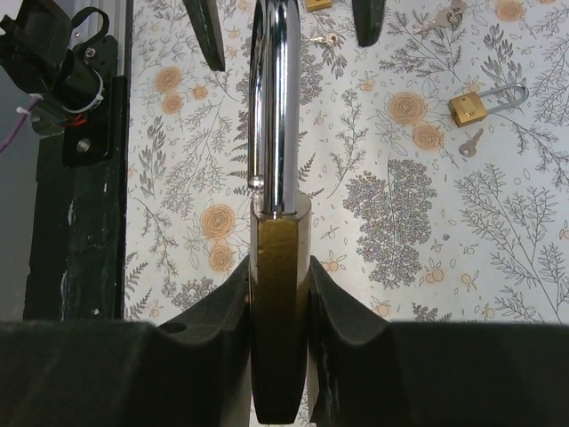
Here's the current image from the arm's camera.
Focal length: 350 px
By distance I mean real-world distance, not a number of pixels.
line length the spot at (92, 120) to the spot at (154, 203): 159 millimeters
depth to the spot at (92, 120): 457 millimeters
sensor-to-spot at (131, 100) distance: 460 millimeters
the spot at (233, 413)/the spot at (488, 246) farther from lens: the spot at (488, 246)
